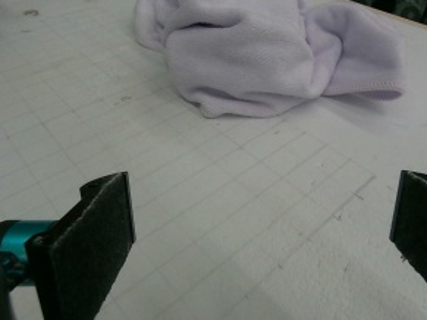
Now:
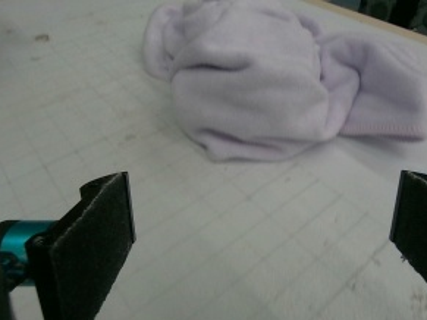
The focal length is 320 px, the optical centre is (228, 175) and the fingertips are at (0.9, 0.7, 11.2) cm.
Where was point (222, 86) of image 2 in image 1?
[215, 41]
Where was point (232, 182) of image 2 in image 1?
[225, 135]
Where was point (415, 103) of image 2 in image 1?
[393, 60]
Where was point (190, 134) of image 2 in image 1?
[183, 94]
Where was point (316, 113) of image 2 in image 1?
[303, 70]
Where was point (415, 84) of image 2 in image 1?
[393, 43]
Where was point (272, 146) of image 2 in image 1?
[262, 102]
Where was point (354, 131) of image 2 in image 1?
[337, 90]
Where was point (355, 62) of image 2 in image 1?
[337, 28]
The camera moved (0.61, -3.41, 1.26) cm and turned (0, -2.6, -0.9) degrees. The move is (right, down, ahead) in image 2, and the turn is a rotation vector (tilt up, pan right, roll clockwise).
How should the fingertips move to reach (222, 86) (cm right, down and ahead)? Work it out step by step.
In image 1: (215, 41)
Lens distortion: small
Corrected for the turn = (215, 41) rotated by (0, 2.6, 0.9) degrees = (232, 41)
Parallax in y = 41 − 86 = -45 px
Pixels from centre = 41 − 175 = -134 px
Depth = (focal length × move down − pixels from centre × move ahead) / parallax = (320 × (-3.41) − (-134) × 1.26) / (-45) = (-1091.2 − (-168.84)) / (-45) = -922.36 / (-45) = 20.5 cm
Right of the camera = (x − centre x) × depth / focal length = (222 − 228) × 20.5 / 320 = -0.4 cm
Down from the camera = (y − centre y) × depth / focal length = (86 − 175) × 20.5 / 320 = -5.7 cm
From the fingertips = (right, down, depth) − fingertips = (-0.4, -5.7, 20.5) − (0.9, 0.7, 11.2) = (-1.3, -6.4, 9.3) cm
Would the fingertips close on that exact spot? no
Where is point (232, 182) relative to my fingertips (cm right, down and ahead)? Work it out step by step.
In image 1: (225, 135)
Lens distortion: small
Corrected for the turn = (225, 135) rotated by (0, 2.6, 0.9) degrees = (240, 135)
Parallax in y = 135 − 182 = -47 px
Pixels from centre = 135 − 175 = -40 px
Depth = (focal length × move down − pixels from centre × move ahead) / parallax = (320 × (-3.41) − (-40) × 1.26) / (-47) = (-1091.2 − (-50.4)) / (-47) = -1040.8 / (-47) = 22.1 cm
Right of the camera = (x − centre x) × depth / focal length = (232 − 228) × 22.1 / 320 = 0.3 cm
Down from the camera = (y − centre y) × depth / focal length = (182 − 175) × 22.1 / 320 = 0.5 cm
From the fingertips = (right, down, depth) − fingertips = (0.3, 0.5, 22.1) − (0.9, 0.7, 11.2) = (-0.6, -0.2, 10.9) cm
Would the fingertips close on that exact spot? no
